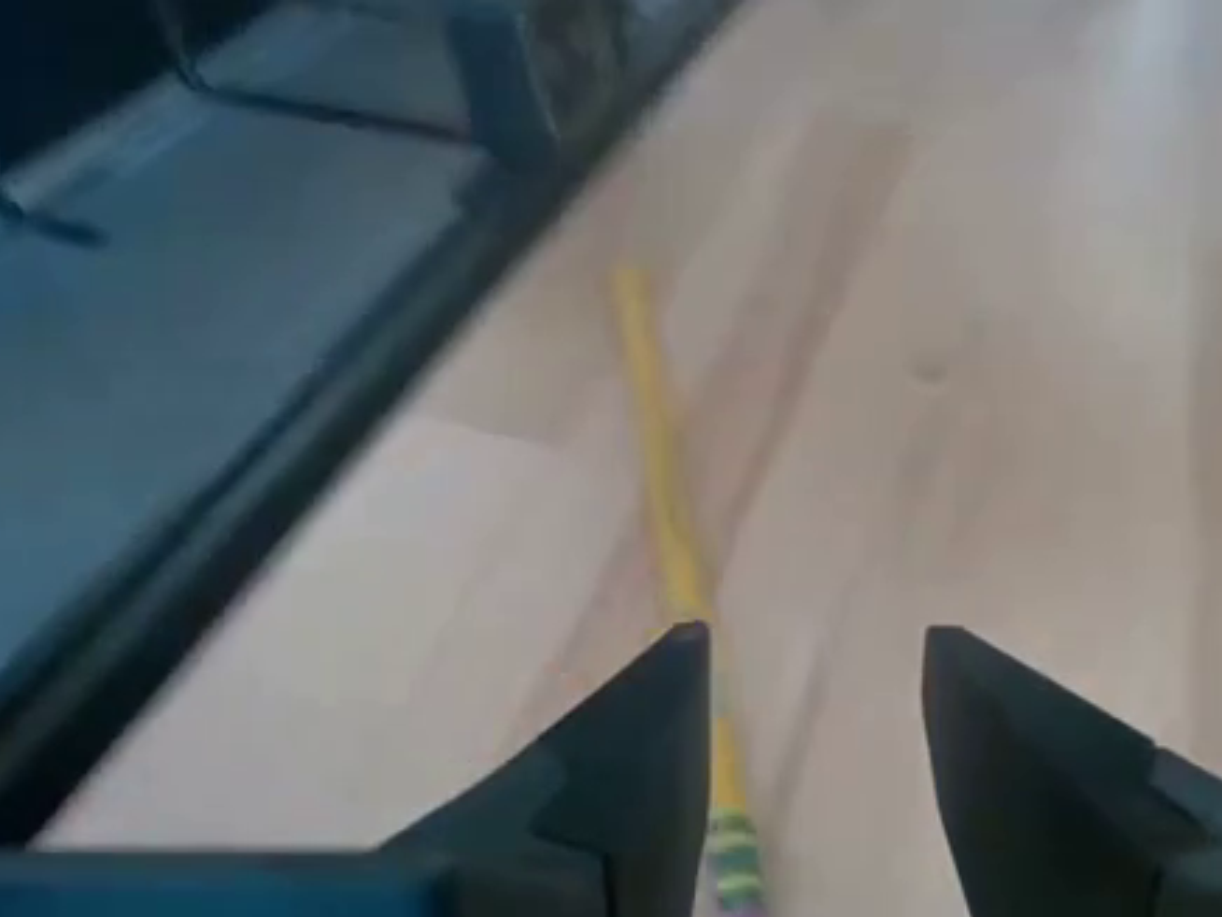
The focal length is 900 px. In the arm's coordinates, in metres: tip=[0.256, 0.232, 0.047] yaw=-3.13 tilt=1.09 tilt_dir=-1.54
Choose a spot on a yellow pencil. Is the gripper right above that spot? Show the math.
Yellow pencil: at (735, 867)
Where the gripper would land: (814, 838)
Offset right in the picture: about -0.013 m
Offset up in the picture: about -0.005 m
Picture right, in the arm's axes = (cos(yaw), sin(yaw)) = (cos(-3.13), sin(-3.13)) = (-1.000, -0.012)
Picture up, in the arm's axes = (-sin(yaw), cos(yaw)) = (0.012, -1.000)
Move = offset right * picture right + offset up * picture up = -0.013 * (-1.000, -0.012) + (-0.005) * (0.012, -1.000) = (0.013, 0.005) m
Goal = tip + move = (0.256, 0.232) + (0.013, 0.005) = (0.269, 0.237) m
Length of the move = sqrt(0.013^2 + 0.005^2) = 0.014 m
Lined up (within 0.02 m)? 0.014 < 0.02, so yes
